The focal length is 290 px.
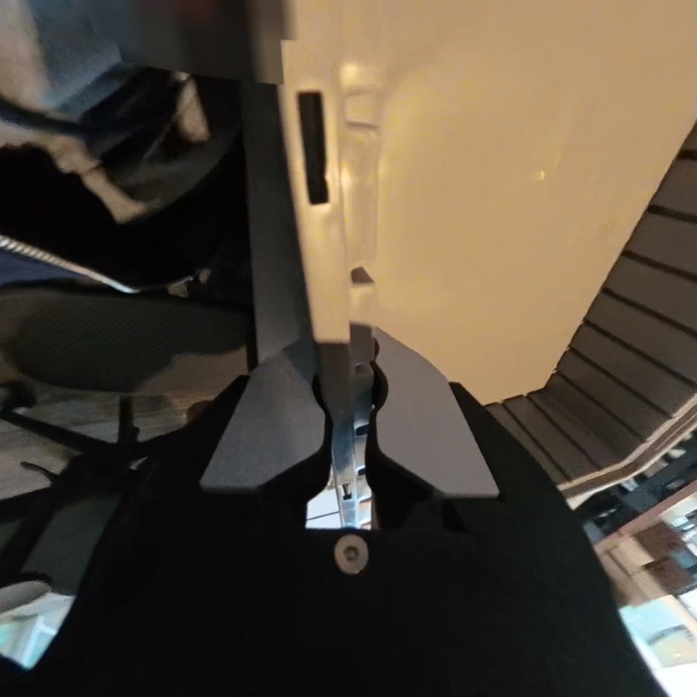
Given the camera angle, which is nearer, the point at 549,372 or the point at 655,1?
the point at 655,1

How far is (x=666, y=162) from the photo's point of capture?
19.1 cm

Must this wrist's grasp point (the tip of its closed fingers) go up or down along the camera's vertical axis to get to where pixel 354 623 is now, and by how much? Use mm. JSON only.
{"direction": "down", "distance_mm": 48}

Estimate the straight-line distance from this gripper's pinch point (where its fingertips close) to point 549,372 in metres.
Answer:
0.265

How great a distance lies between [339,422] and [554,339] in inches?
10.56

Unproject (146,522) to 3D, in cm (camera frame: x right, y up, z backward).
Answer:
(-3.9, -3.4, -5.7)

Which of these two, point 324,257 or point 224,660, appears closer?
point 224,660

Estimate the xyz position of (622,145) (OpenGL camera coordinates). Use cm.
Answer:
(16.4, 12.2, -17.5)

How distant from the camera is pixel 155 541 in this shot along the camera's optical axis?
54mm

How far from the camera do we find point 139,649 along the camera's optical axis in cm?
4.0

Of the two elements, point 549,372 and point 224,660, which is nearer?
point 224,660

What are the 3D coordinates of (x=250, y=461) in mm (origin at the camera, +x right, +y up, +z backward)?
(-23, -27, -68)

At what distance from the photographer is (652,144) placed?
0.180 m

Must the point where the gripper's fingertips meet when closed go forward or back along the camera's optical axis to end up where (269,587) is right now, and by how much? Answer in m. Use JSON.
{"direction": "back", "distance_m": 0.099}

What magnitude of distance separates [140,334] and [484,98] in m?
0.260

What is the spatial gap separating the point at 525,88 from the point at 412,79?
2.36 inches

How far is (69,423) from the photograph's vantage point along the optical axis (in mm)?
1054

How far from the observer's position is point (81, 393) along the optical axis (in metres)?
1.000

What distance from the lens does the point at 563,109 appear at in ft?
0.502

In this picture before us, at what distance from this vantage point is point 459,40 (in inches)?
4.85

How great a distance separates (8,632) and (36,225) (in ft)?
9.861

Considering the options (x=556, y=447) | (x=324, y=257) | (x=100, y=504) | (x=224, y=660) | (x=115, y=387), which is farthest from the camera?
(x=100, y=504)

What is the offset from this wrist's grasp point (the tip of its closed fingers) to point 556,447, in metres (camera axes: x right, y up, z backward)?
(0.197, -0.102, -0.133)

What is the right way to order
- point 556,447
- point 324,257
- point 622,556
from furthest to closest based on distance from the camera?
point 622,556
point 556,447
point 324,257

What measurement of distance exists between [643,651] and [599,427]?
7.673 m

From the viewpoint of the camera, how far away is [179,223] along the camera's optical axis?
0.739ft

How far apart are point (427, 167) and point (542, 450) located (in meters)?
0.271
